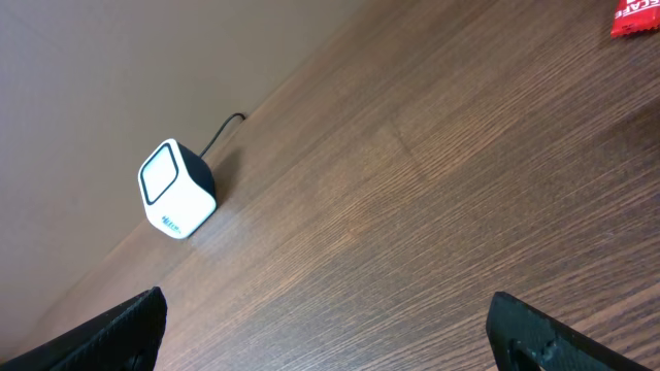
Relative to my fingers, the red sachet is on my right.
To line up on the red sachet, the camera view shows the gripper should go up.
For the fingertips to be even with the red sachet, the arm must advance 16.3 cm.
